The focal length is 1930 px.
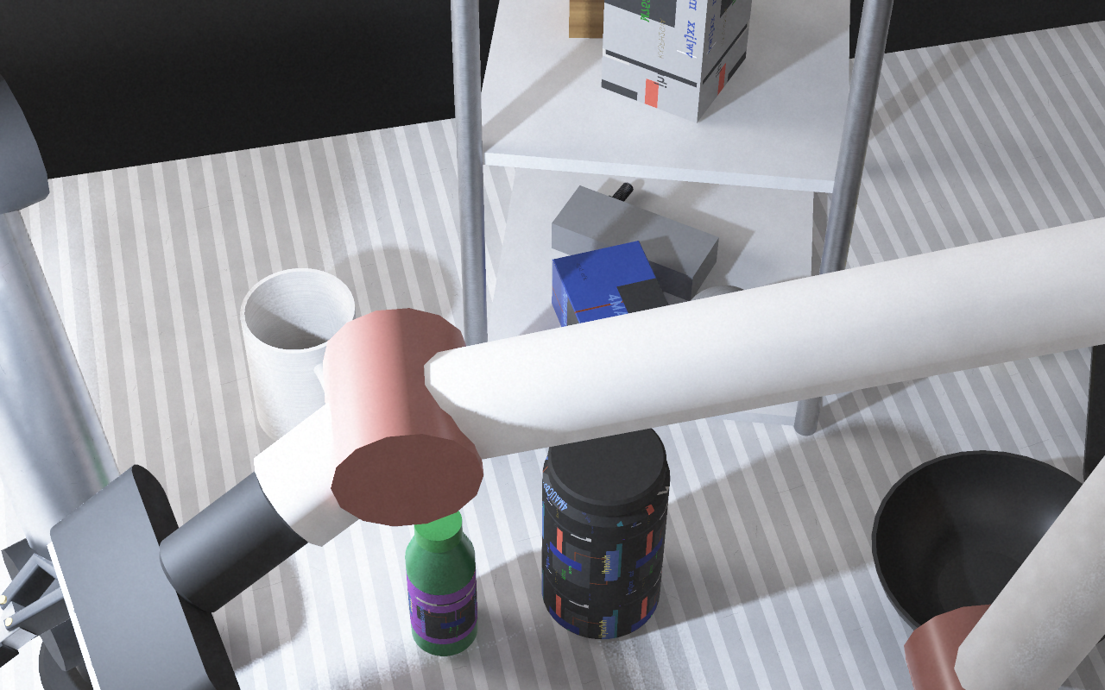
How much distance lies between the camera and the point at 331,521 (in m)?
0.933

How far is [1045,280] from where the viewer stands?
32.82 inches

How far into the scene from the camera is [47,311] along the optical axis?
106.1cm

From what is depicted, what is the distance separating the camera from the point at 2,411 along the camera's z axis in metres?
1.066

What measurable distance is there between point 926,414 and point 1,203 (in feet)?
2.297

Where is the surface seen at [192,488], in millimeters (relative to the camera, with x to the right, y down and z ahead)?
(-254, 101, 1360)

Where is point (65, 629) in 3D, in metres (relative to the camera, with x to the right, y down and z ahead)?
(-0.283, 0.165, 1.122)

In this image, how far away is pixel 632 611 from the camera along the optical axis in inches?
49.54

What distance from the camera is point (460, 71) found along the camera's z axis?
3.830 feet

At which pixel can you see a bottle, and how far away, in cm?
(442, 586), 121.0 cm

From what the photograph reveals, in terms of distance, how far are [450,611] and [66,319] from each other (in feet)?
1.394

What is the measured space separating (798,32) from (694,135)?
5.02 inches

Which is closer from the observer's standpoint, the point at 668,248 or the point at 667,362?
the point at 667,362

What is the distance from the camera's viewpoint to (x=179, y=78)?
1.648 m

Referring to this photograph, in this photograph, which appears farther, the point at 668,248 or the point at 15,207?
the point at 668,248

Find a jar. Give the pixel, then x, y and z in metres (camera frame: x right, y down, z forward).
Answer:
(604, 532), at (0.032, 0.115, 1.182)

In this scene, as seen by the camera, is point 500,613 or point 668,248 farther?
point 668,248

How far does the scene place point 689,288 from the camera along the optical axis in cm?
145.5

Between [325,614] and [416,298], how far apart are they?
0.289m
